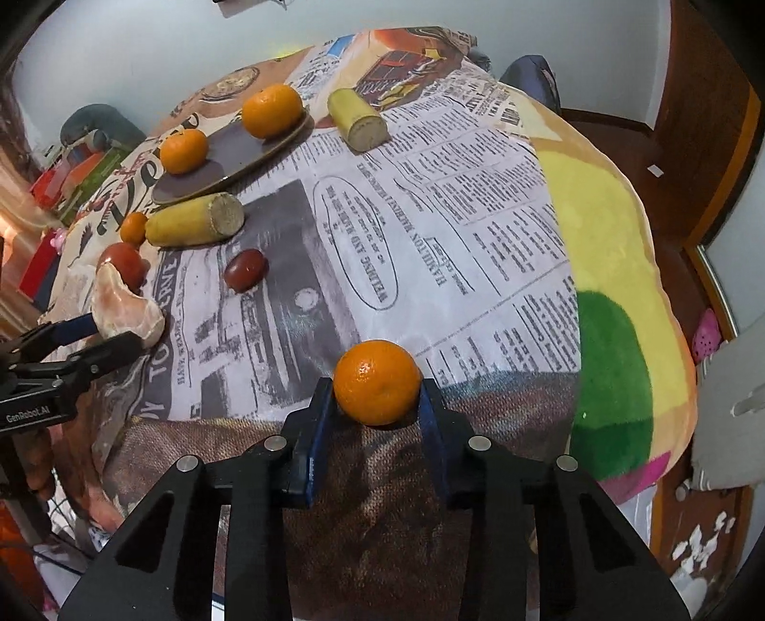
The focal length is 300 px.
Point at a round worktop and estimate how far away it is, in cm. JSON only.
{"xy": [478, 201], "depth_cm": 15.8}
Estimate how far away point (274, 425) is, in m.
0.122
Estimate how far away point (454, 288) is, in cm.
13.7
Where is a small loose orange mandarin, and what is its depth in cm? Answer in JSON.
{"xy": [377, 382], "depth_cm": 10.4}
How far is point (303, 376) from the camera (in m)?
0.133
